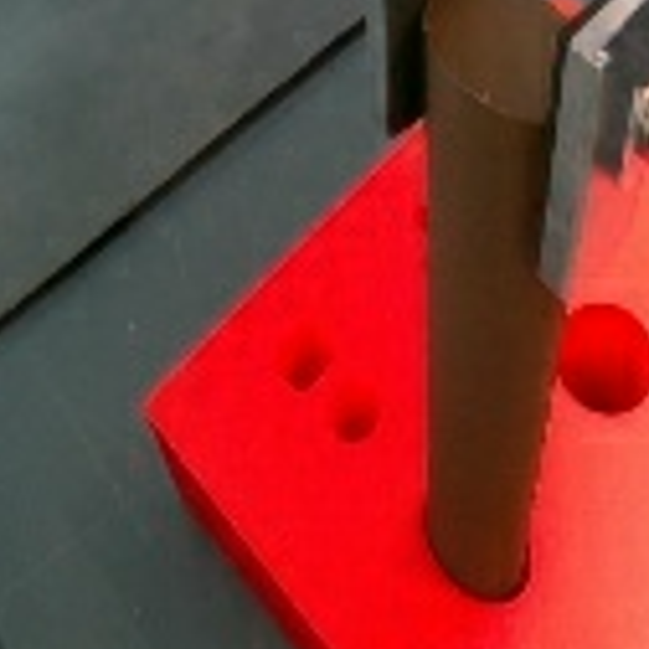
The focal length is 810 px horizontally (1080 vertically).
Estimate the camera's range to the spot at x=615, y=409. Use millimeters. A rough figure will do.
Somewhere near 307 millimetres.
Can you estimate how far the spot at x=507, y=28 is from the peg seen at x=486, y=306? Use millimeters. A rough figure will do.
Close to 41 millimetres.
depth of the spot at x=507, y=28
Use millimeters. A rough figure will do.
Around 137 millimetres.
Relative to the camera, is the spot at x=177, y=69 farther off than the peg seen at x=486, y=306?
yes
If I'm looking through this camera, how far away is the spot at x=121, y=569? Use millimeters. A rough figure will do.
It's 315 millimetres away.
